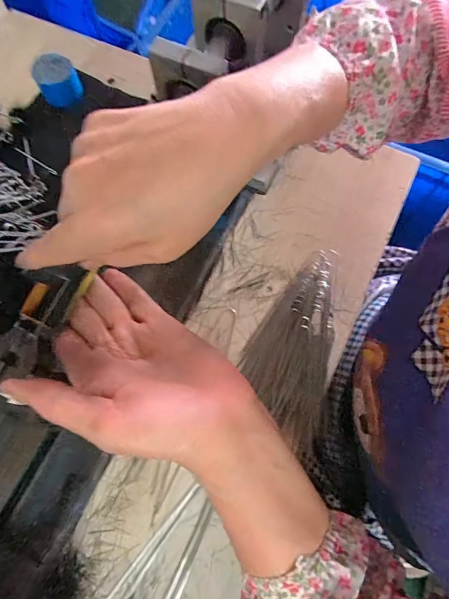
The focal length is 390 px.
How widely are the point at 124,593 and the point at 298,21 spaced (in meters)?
0.546

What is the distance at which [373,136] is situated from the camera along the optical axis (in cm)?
24.4

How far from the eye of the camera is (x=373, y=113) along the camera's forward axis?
23.2cm

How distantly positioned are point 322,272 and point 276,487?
241 mm

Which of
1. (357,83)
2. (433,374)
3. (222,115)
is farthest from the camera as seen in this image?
(433,374)

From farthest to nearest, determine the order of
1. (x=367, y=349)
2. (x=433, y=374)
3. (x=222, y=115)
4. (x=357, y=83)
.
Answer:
1. (x=367, y=349)
2. (x=433, y=374)
3. (x=357, y=83)
4. (x=222, y=115)

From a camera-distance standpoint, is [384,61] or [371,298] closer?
[384,61]

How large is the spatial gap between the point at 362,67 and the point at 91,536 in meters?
0.421

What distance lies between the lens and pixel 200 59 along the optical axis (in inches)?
11.11

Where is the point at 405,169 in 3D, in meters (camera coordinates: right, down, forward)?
(0.209, -0.150, 0.446)

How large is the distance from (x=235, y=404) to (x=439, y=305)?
0.143 meters

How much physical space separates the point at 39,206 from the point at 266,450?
1.189ft

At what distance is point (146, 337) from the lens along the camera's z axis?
0.814ft

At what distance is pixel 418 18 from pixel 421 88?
0.041 meters

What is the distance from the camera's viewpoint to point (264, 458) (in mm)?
221

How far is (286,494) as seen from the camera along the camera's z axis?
224mm

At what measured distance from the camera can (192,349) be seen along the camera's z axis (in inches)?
9.53

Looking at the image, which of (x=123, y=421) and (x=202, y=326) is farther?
(x=202, y=326)

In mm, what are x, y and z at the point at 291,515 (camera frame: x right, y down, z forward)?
(39, 125, 224)

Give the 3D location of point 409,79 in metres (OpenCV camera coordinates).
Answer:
(0.117, -0.139, 0.245)

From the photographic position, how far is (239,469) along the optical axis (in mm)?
212

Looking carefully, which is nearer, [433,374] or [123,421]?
[123,421]

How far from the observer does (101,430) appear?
190 mm
